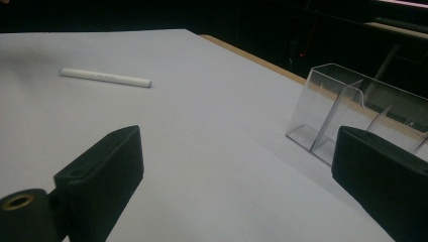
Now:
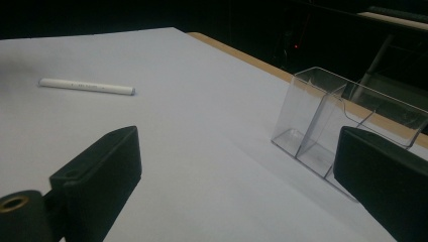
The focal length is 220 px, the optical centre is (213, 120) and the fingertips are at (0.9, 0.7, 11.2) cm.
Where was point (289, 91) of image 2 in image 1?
[304, 88]
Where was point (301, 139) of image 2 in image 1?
[315, 135]
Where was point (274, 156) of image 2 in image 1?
[289, 150]
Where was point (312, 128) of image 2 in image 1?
[326, 125]
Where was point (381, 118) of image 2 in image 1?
[391, 119]
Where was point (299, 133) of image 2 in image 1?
[312, 129]
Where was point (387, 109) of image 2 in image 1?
[397, 110]
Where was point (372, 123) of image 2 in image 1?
[381, 124]
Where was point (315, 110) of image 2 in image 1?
[329, 109]
